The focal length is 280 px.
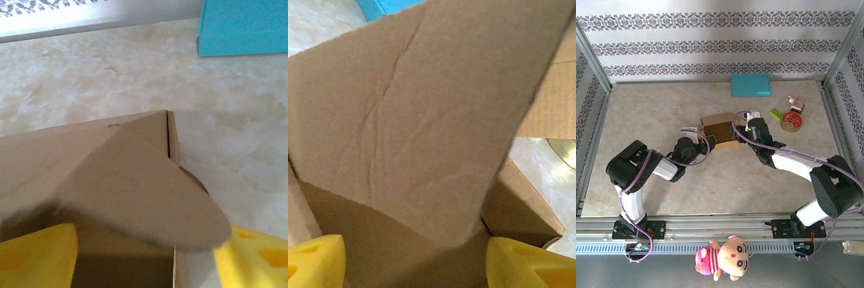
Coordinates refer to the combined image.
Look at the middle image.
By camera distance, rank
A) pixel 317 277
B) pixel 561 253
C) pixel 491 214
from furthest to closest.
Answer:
pixel 561 253 → pixel 491 214 → pixel 317 277

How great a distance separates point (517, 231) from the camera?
20.9 cm

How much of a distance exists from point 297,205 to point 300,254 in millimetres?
30

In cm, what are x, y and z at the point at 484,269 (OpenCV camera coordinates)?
(3.7, 8.8, 19.4)

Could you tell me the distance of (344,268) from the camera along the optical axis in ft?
0.30

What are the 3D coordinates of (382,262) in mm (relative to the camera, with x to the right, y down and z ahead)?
(-29, 69, 159)

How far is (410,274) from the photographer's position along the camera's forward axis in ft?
0.54

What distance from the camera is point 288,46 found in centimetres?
24.2

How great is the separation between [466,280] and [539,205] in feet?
0.24

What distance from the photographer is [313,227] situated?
3.79 inches

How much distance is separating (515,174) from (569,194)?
0.17 meters

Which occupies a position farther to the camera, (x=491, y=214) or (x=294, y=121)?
(x=491, y=214)

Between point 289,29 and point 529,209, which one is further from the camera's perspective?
point 289,29

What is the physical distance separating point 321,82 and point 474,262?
0.16 metres

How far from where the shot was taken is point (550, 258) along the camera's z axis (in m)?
0.08

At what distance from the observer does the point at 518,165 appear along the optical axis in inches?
12.72

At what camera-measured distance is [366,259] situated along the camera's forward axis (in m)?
0.16
